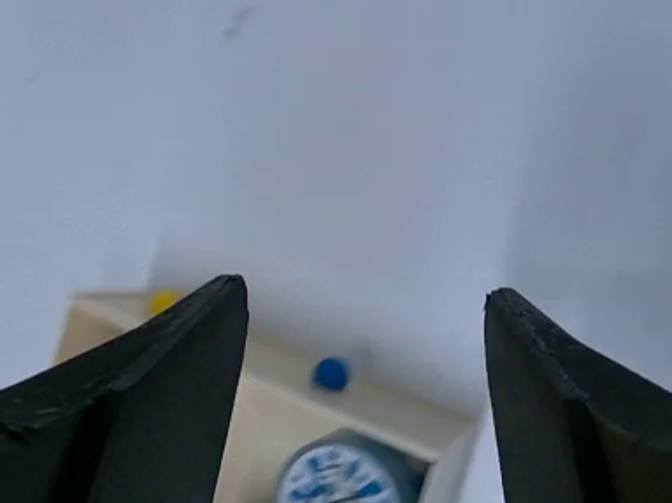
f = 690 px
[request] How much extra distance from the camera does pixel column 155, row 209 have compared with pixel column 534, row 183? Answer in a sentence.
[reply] Pixel column 155, row 209 is 10.3 cm farther back.
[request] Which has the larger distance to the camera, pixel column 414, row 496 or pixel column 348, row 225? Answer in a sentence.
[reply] Pixel column 348, row 225, it's more distant.
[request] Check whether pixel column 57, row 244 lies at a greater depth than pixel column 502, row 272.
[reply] Yes.
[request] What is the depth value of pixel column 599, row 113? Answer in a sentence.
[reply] The camera is 34.0 cm from pixel column 599, row 113.
